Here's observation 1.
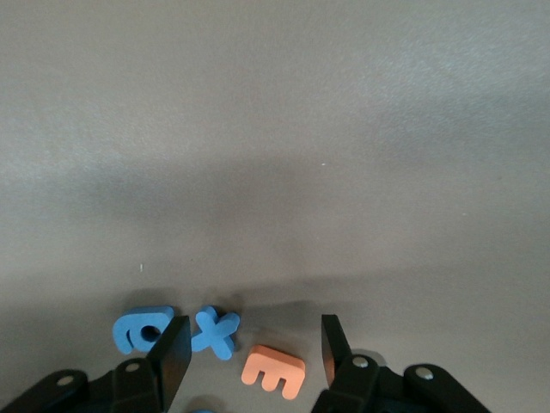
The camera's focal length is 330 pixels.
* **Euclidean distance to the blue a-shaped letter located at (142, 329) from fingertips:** 6 cm
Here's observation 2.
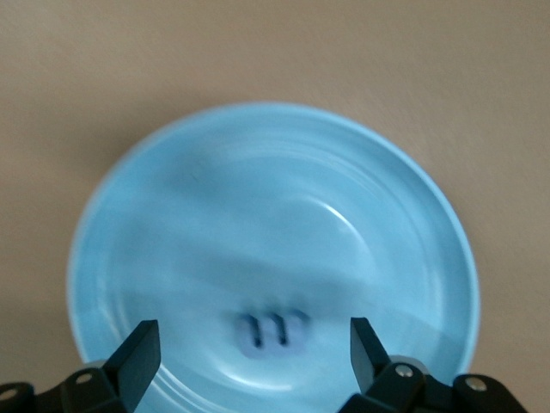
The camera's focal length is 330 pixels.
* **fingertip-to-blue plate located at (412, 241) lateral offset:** 8 cm right
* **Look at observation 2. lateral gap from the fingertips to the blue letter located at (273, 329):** 1 cm right
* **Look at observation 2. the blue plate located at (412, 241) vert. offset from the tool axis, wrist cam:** 4 cm up
